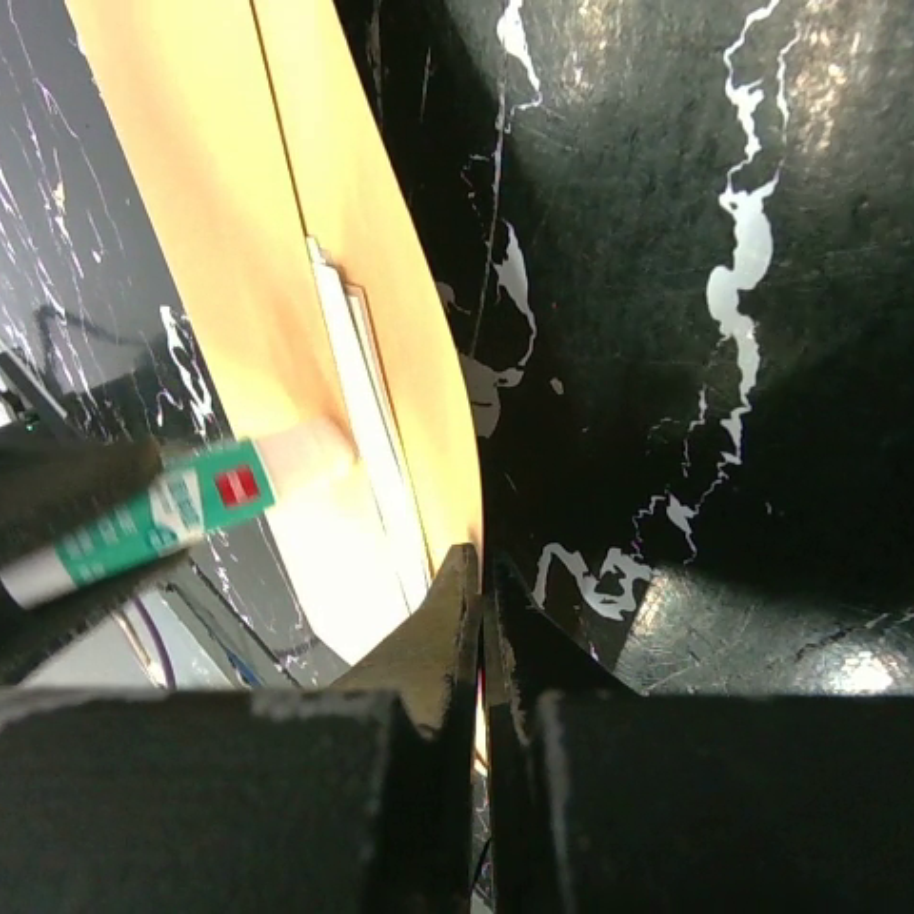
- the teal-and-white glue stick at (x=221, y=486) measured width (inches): 0.7
